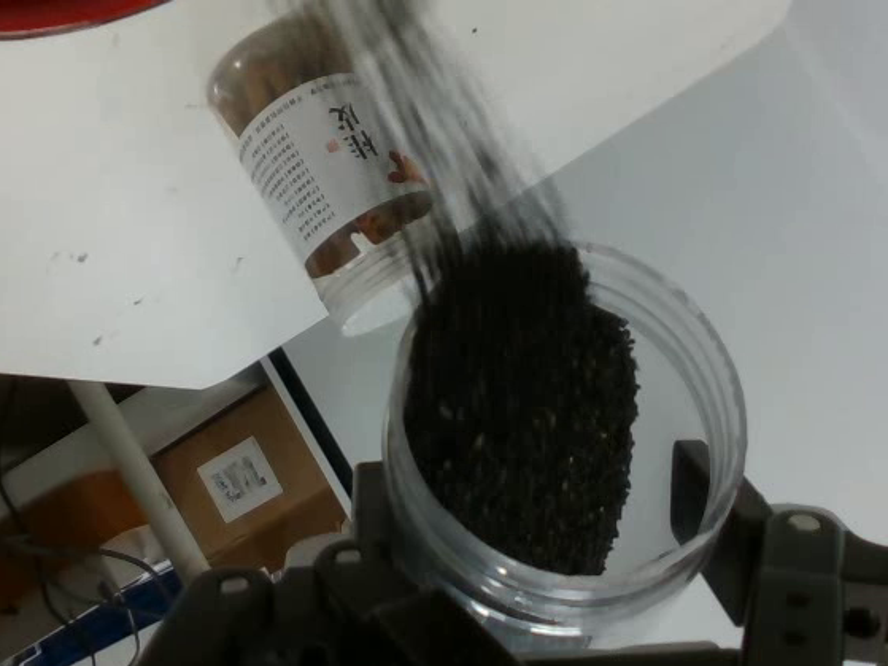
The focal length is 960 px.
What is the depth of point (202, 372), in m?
0.82
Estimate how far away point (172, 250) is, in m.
0.54
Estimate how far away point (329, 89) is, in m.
0.38
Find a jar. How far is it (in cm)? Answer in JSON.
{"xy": [342, 189], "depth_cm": 37.4}
